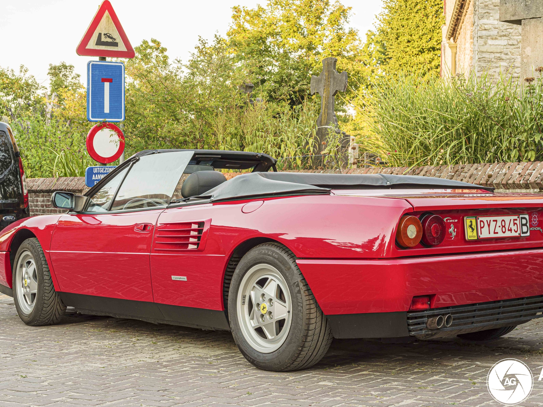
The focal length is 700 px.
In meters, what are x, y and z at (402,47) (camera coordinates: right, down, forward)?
(8.41, -10.05, 44.95)

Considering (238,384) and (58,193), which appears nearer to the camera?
(238,384)

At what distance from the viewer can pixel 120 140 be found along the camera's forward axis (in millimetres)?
8703

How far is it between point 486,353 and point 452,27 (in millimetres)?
25070

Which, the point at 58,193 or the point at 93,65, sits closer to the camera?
the point at 58,193

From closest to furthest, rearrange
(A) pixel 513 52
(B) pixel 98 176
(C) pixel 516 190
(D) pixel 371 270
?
(D) pixel 371 270, (C) pixel 516 190, (B) pixel 98 176, (A) pixel 513 52

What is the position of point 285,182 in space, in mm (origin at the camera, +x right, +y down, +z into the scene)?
(87, -128, 4253)

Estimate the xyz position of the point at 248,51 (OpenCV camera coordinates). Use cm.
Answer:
(-160, -1073, 4962)

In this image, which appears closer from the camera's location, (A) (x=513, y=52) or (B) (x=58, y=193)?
(B) (x=58, y=193)

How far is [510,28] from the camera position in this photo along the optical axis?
19.0 meters

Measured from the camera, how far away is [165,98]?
12.7 m

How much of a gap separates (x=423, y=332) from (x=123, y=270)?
234cm

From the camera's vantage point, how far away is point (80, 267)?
18.1 ft

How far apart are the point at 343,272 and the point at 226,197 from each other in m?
1.11

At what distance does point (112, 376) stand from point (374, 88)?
611 centimetres

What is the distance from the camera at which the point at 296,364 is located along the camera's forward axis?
396 centimetres

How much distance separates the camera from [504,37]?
1894cm

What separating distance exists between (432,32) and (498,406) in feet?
142

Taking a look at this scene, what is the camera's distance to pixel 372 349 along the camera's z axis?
15.7 feet

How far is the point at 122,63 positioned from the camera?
28.6ft

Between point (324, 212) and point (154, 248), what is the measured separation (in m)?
1.46

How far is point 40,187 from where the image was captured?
1277cm

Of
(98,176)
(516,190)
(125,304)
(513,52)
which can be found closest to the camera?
(125,304)
